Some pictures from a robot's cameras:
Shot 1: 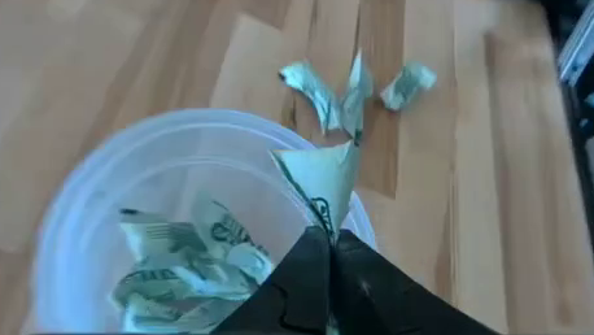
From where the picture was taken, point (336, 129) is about 28 cm away.
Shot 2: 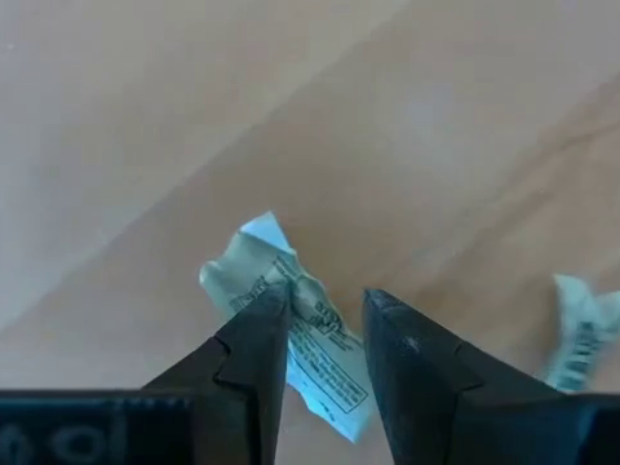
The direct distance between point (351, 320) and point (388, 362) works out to 3 cm.
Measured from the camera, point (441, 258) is 11 cm away.
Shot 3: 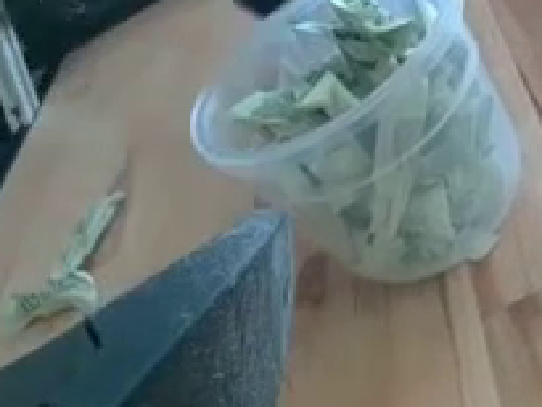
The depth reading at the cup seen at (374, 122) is 26 cm.
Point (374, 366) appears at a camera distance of 30 cm.
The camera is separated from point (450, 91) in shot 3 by 27 cm.
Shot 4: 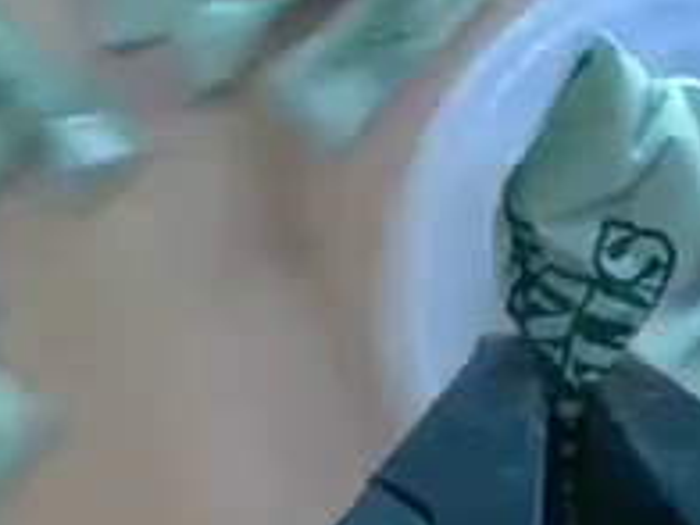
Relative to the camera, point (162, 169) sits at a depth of 28 cm.
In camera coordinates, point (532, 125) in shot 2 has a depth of 11 cm.
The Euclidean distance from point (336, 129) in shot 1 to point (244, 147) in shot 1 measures 13 cm.
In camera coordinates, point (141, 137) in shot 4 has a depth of 28 cm.
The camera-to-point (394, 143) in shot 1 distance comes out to 30 cm.
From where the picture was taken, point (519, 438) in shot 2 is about 5 cm away.
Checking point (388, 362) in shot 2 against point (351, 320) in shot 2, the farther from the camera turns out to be point (351, 320) in shot 2.
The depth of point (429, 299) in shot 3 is 31 cm.
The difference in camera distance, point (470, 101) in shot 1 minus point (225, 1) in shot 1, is 6 cm.
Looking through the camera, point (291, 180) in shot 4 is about 27 cm away.
